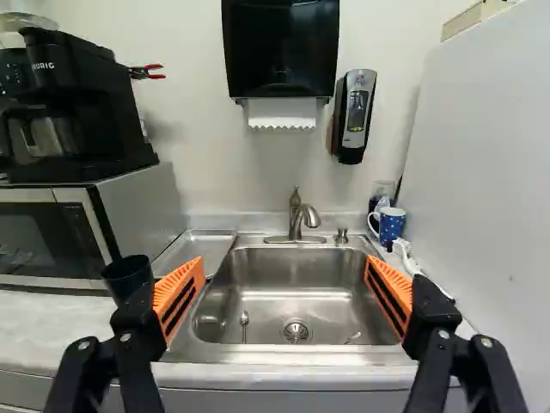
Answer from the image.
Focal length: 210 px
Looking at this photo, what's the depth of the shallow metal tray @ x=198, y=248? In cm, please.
81.6cm.
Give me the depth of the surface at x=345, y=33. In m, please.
0.668m.
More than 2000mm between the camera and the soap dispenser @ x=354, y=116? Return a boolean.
False
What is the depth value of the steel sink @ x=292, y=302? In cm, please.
81.9cm.
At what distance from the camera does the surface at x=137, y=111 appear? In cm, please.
63.7cm.
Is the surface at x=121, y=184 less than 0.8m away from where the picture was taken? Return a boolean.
True
